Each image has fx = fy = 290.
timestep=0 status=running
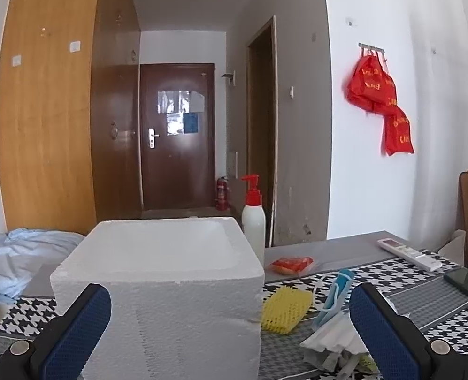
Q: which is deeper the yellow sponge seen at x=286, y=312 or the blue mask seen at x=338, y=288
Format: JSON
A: {"answer": "yellow sponge"}
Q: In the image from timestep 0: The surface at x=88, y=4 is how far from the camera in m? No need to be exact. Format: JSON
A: {"answer_m": 1.2}
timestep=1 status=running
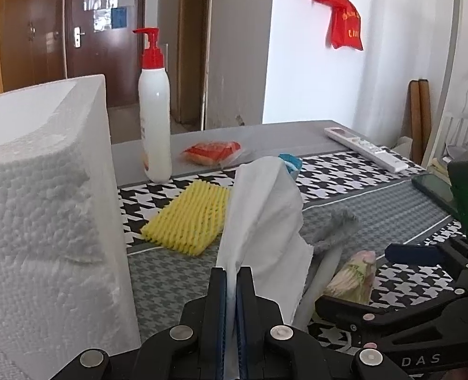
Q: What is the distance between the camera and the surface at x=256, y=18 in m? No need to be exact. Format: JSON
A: {"answer_m": 1.3}
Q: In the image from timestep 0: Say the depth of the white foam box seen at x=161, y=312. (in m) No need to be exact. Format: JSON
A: {"answer_m": 0.2}
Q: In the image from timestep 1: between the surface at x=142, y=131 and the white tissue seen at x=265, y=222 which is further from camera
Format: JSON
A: {"answer": "surface at x=142, y=131"}
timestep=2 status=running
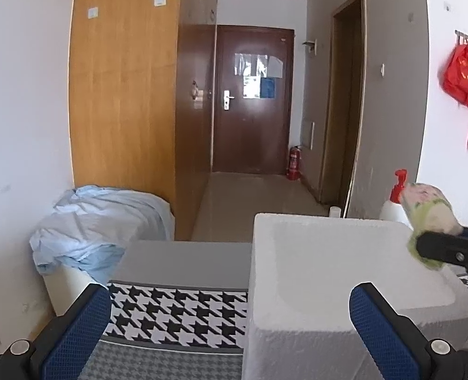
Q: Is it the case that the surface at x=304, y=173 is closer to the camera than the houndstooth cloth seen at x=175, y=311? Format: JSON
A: {"answer": false}
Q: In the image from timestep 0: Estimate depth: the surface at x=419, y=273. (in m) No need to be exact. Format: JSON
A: {"answer_m": 0.5}
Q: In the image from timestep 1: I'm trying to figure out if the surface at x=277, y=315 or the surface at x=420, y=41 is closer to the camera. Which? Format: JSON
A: {"answer": "surface at x=277, y=315"}
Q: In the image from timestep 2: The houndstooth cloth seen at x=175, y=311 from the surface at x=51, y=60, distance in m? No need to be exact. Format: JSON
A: {"answer_m": 1.3}
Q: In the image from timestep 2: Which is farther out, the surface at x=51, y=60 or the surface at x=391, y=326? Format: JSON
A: {"answer": "surface at x=51, y=60"}
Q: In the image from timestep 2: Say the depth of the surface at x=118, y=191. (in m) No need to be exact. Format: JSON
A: {"answer_m": 1.4}
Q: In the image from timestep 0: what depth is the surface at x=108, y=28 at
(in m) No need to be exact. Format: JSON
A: {"answer_m": 1.5}
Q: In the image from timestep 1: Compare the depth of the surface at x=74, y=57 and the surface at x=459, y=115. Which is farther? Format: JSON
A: {"answer": "surface at x=74, y=57"}
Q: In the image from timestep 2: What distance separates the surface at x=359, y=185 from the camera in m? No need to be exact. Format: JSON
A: {"answer_m": 2.1}
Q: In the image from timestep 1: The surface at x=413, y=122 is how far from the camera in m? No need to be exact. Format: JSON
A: {"answer_m": 2.0}
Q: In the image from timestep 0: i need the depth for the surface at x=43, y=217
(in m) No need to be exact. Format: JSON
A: {"answer_m": 1.3}
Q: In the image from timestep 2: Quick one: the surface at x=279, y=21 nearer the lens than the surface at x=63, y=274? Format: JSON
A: {"answer": false}
